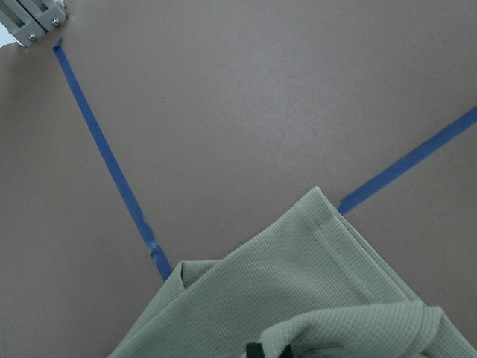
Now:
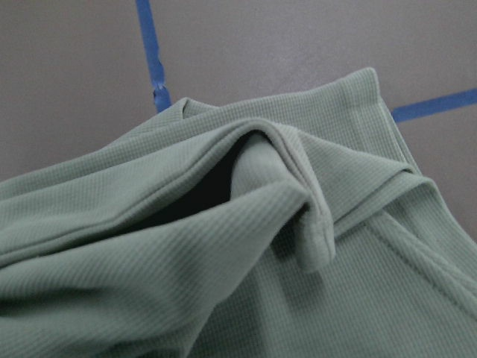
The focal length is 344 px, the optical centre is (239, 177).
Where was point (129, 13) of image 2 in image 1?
[110, 189]
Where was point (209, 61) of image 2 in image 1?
[184, 210]
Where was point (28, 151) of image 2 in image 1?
[70, 338]
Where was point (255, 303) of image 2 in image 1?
out of view
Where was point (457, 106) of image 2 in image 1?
[389, 180]
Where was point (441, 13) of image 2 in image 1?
[351, 101]
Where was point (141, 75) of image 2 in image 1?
[136, 241]
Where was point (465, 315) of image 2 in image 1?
out of view
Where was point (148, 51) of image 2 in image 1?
[135, 217]
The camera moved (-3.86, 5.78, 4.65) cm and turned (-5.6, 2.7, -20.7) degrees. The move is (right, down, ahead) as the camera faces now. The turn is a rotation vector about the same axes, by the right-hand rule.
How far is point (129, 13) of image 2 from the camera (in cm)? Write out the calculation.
Match in image 1: (110, 189)
Lens distortion: small
Corrected for the turn = (110, 189) rotated by (5.6, -2.7, 20.7) degrees = (101, 105)
Disparity in y = 105 - 13 = 92 px
Pixels from centre = 105 - 177 = -72 px
Depth = (focal length * move down - pixels from centre * move ahead) / disparity = (344 * 5.78 - (-72) * 4.65) / 92 = (1988.32 - (-334.8)) / 92 = 2323.12 / 92 = 25.3 cm
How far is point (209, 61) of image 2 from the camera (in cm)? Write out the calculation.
Match in image 1: (184, 210)
Lens distortion: small
Corrected for the turn = (184, 210) rotated by (5.6, -2.7, 20.7) degrees = (166, 153)
Disparity in y = 153 - 61 = 92 px
Pixels from centre = 153 - 177 = -24 px
Depth = (focal length * move down - pixels from centre * move ahead) / disparity = (344 * 5.78 - (-24) * 4.65) / 92 = (1988.32 - (-111.6)) / 92 = 2099.92 / 92 = 22.8 cm
